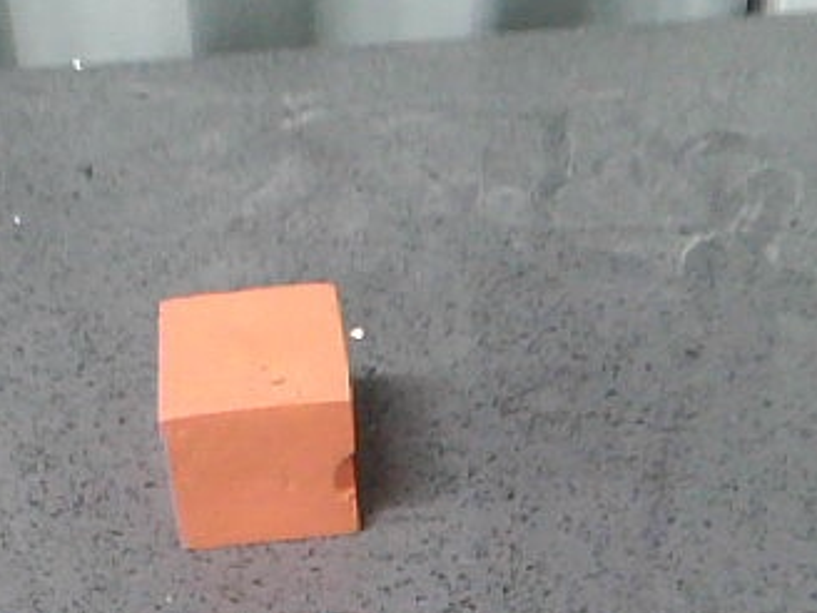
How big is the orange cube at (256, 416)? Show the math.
Actual size ≈ 8.3 cm
Opposite edges: (244, 292), (269, 540)
Size in the image = √((269 - 244)² + (540 - 292)²) = 249 px
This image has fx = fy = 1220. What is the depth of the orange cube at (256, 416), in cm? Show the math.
Distance = focal length × actual size / size in the image = 1220 × 8.3 / 249 = 40.7 cm
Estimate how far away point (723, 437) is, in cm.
43.2
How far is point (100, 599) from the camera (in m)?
0.396
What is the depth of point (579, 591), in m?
0.387
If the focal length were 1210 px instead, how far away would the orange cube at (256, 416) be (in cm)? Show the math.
Distance = focal length × actual size / size in the image = 1210 × 8.3 / 249 = 40.3 cm
